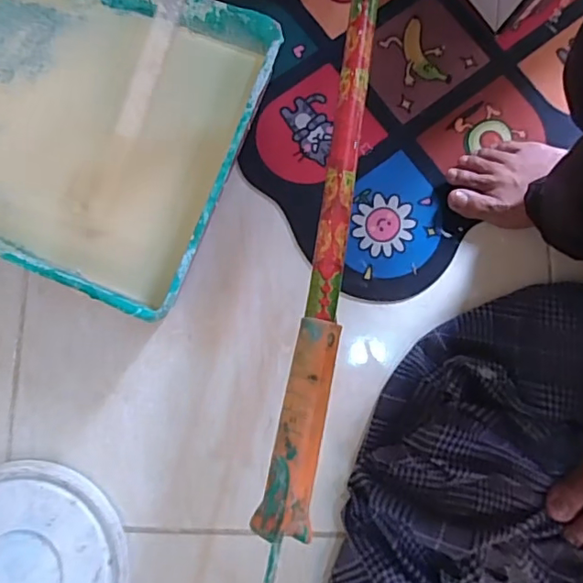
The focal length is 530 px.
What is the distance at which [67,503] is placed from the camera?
1.554ft

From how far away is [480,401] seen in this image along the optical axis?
48.5 centimetres

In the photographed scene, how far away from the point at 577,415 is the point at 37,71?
578 millimetres

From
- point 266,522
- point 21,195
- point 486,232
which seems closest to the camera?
point 266,522

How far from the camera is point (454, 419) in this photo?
0.466m

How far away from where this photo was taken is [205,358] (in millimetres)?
497

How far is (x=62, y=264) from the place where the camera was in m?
0.467

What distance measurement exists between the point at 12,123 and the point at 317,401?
0.373 meters

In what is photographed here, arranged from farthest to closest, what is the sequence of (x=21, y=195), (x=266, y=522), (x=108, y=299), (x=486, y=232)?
(x=486, y=232) → (x=21, y=195) → (x=108, y=299) → (x=266, y=522)

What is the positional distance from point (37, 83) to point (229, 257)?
244mm

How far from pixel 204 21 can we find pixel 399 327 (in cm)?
33.6

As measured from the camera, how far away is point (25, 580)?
18.50 inches

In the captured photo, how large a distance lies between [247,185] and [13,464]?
0.325m

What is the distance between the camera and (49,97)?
0.463 metres

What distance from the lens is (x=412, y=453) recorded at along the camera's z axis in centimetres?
46.0

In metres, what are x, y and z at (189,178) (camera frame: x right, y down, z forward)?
(-0.096, -0.108, 0.481)

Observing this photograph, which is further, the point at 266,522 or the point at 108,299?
the point at 108,299

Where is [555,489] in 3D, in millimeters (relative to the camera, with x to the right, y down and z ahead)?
(228, 167, 499)

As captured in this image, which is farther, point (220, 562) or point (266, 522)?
point (220, 562)

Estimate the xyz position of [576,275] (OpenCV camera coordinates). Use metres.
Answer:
(0.271, -0.019, 0.525)

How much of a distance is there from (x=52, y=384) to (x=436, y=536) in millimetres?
347

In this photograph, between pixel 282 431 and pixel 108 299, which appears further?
pixel 108 299

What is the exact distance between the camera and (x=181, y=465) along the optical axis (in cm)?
49.2
